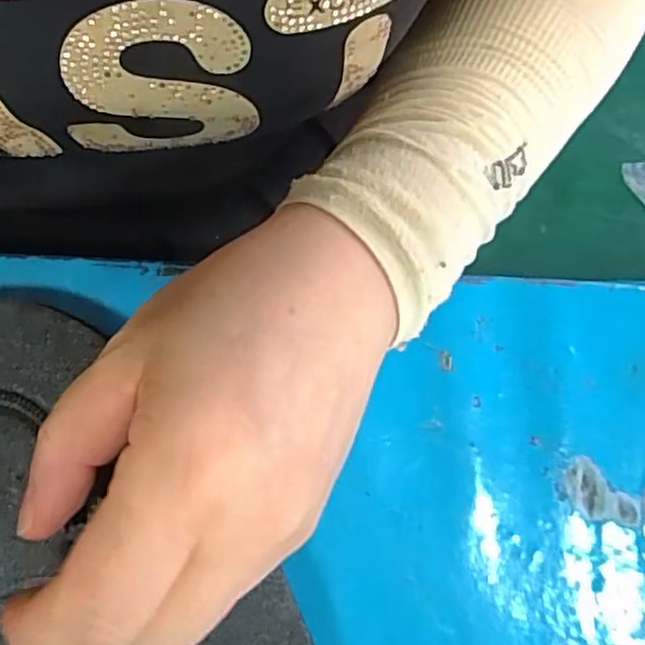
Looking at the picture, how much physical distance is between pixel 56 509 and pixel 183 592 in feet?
0.137

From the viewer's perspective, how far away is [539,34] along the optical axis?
239 mm

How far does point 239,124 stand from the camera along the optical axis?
0.202 metres

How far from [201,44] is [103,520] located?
12.9 centimetres

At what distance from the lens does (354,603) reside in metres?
0.262

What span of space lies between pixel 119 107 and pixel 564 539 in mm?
232

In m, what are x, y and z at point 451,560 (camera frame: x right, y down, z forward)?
(0.043, 0.088, 0.276)

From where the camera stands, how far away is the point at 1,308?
8.33 inches

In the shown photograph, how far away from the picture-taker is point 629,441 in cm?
29.7

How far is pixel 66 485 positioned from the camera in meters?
0.163

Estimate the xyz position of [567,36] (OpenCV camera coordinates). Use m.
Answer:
(0.082, -0.103, 0.246)

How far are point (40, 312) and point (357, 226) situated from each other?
11.6 cm

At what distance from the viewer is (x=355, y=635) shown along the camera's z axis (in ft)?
0.857

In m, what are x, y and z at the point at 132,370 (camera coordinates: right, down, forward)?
(-0.052, 0.012, 0.166)

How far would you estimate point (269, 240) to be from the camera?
0.177m

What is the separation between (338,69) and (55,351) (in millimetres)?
134

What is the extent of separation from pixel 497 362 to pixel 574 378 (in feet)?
0.100

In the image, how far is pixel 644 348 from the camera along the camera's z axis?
306 millimetres
